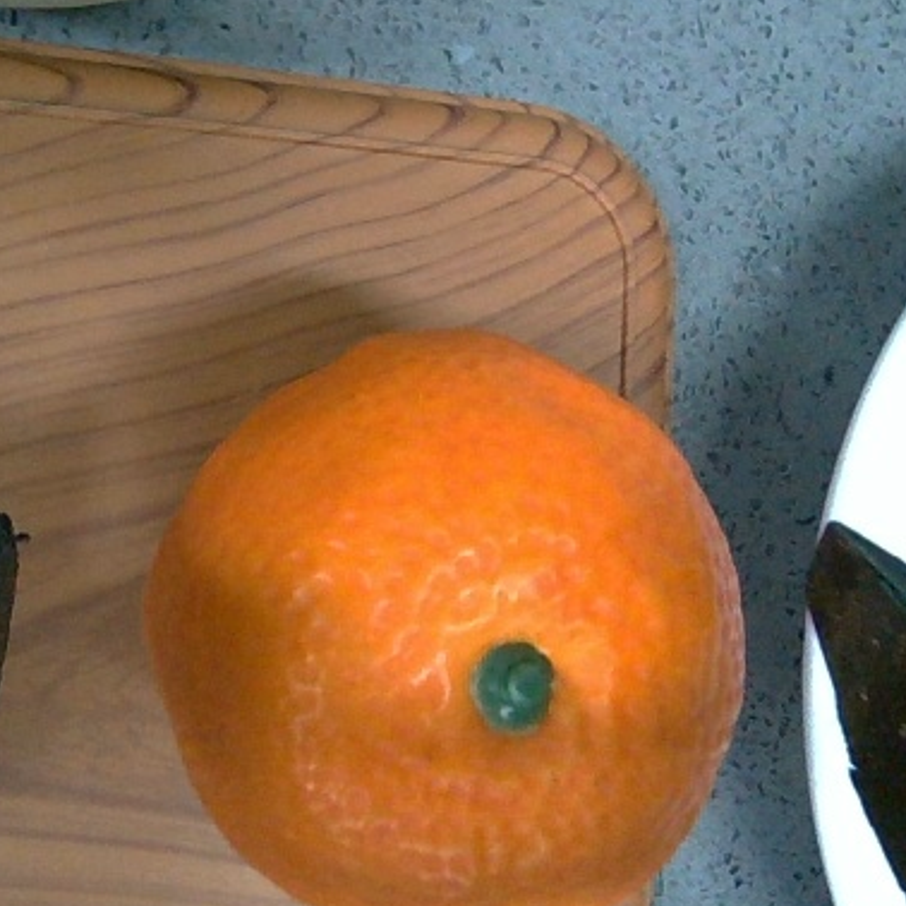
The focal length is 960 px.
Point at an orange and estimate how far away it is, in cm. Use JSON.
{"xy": [447, 621], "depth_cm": 9.4}
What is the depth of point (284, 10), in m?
0.177
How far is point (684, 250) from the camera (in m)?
0.191
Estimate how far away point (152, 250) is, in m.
0.160
